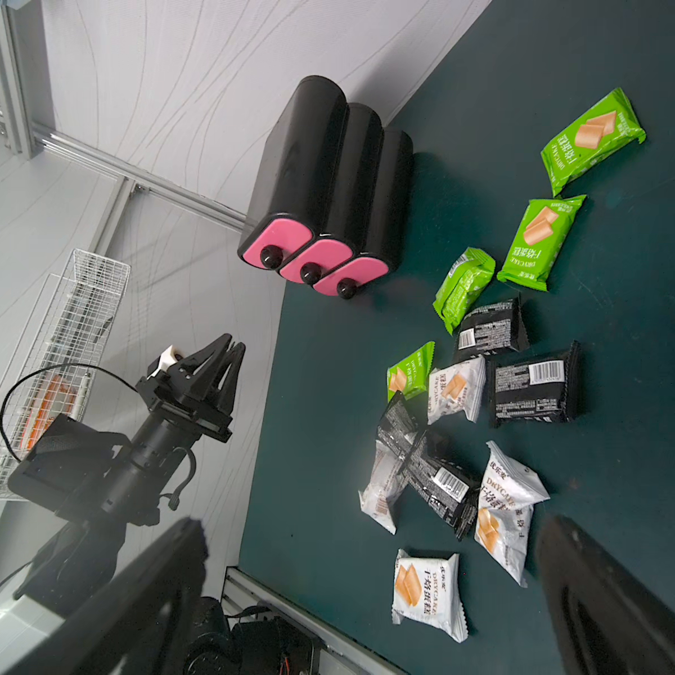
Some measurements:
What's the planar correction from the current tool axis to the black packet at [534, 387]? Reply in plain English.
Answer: You'd move 13.0 centimeters right and 7.9 centimeters down.
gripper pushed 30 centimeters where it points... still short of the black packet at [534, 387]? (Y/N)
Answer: N
